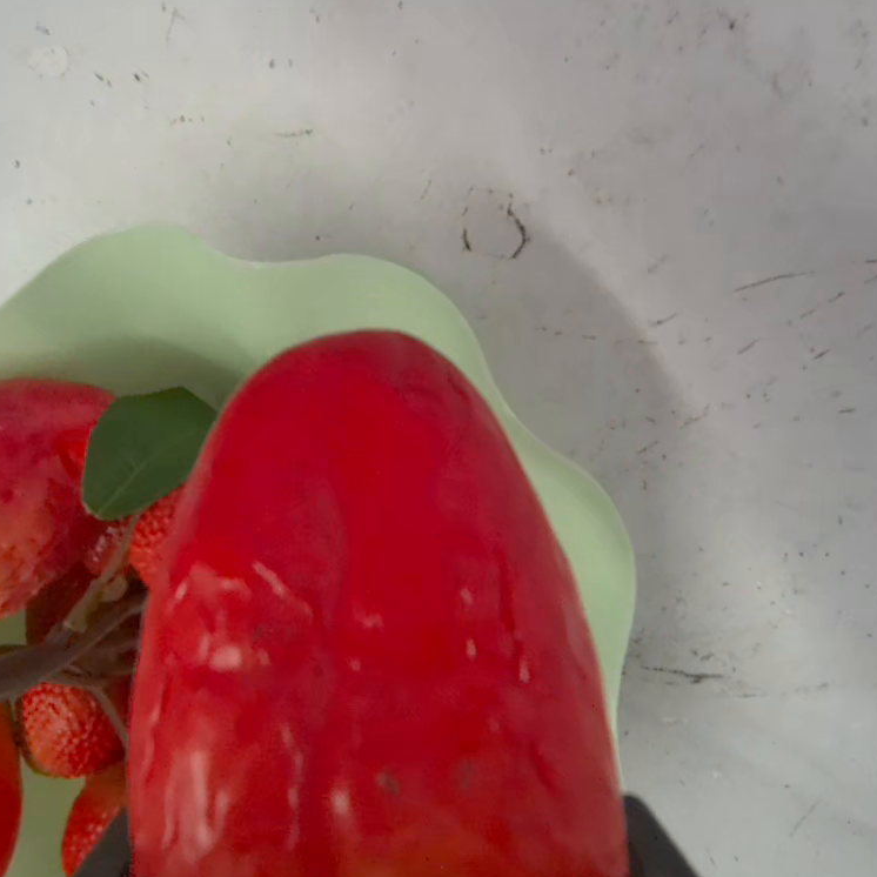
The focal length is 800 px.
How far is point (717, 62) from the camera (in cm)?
24.2
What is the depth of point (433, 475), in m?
0.082
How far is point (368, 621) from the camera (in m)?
0.076
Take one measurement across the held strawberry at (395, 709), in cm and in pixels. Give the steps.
True size ≈ 4.8 cm
Opposite edges: (129, 730), (604, 694)
Size in pixels = √((604 - 129)² + (730 - 694)²) = 476 px
